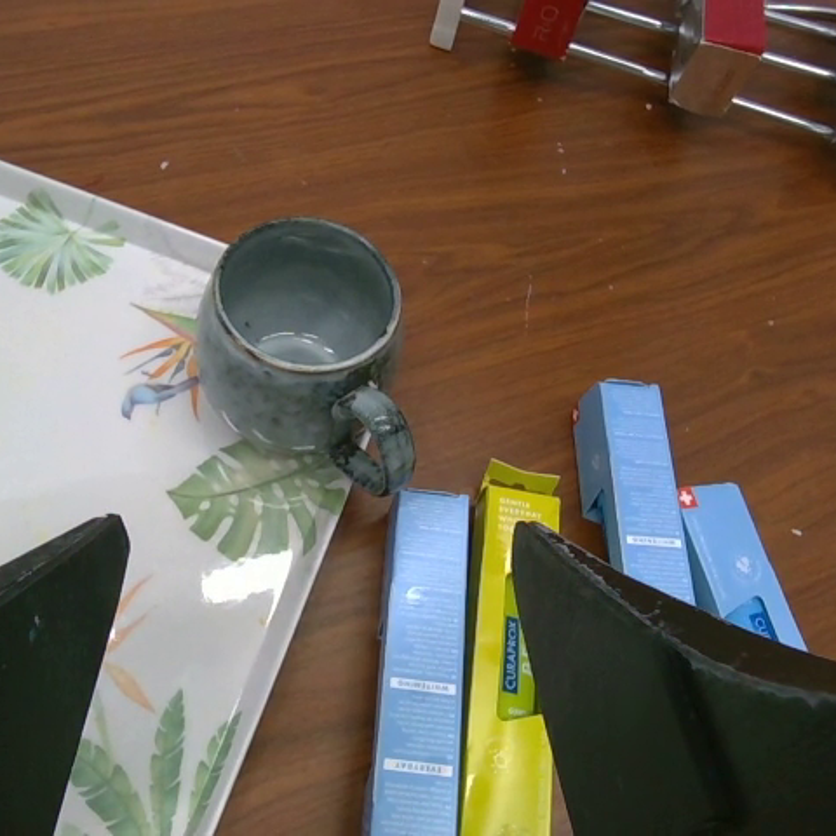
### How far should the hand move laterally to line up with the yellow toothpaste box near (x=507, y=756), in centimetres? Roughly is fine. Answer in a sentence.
With respect to the gripper tips, the lateral displacement of the yellow toothpaste box near (x=507, y=756) is 7 centimetres right.

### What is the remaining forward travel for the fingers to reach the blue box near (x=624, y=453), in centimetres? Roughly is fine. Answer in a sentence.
The axial distance from the jaws to the blue box near (x=624, y=453) is 13 centimetres.

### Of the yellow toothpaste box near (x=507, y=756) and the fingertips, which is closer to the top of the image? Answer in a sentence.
The fingertips are closer to the top edge than the yellow toothpaste box near (x=507, y=756).

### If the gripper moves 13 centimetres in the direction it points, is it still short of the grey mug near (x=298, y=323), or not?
yes

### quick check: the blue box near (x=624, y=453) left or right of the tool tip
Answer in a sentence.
To reach the blue box near (x=624, y=453), the hand has to go right.

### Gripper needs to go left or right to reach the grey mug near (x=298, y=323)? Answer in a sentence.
Relative to the gripper, the grey mug near (x=298, y=323) is on the left.

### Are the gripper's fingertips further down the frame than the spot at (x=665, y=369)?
Yes.

